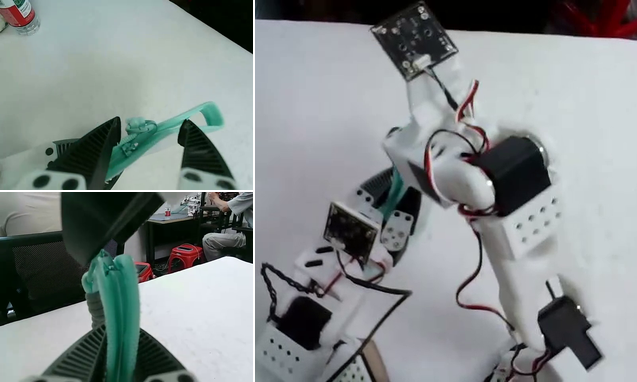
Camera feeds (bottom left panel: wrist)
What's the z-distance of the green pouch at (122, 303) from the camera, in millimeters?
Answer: around 93 millimeters
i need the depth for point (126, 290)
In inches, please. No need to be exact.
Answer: around 4 inches
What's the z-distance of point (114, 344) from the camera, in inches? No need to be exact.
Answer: around 4 inches
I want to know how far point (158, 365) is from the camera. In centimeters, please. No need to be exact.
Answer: around 9 centimeters
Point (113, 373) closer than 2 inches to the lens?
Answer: no
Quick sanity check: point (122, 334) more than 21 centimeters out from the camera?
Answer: no
